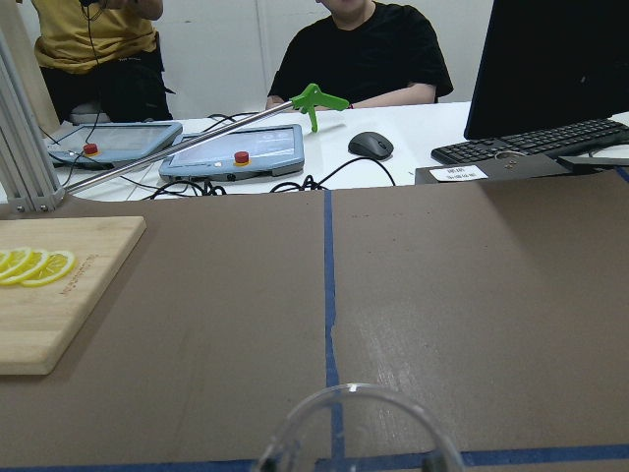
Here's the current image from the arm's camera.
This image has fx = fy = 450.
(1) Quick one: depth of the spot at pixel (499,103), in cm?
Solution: Its depth is about 63.7 centimeters.
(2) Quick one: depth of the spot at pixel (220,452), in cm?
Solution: Its depth is about 31.4 centimeters.
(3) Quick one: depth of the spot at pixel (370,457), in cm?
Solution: Its depth is about 30.5 centimeters.
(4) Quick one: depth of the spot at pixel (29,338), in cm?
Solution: Its depth is about 39.5 centimeters.
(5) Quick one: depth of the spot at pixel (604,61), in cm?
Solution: Its depth is about 65.8 centimeters.
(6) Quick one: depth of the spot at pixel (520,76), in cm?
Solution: Its depth is about 61.9 centimeters.
